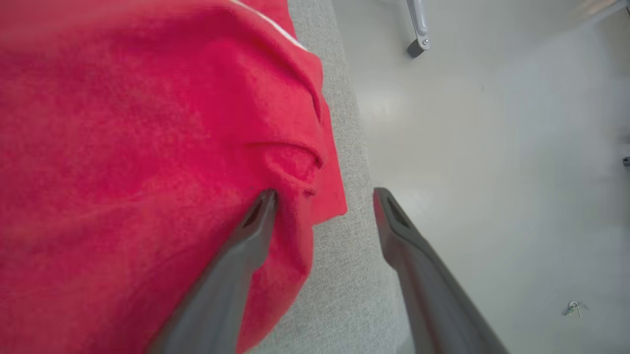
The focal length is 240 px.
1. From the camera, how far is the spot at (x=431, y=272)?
67 mm.
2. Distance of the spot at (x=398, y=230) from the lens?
It's 80 mm away.
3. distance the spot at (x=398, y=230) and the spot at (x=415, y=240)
6 mm
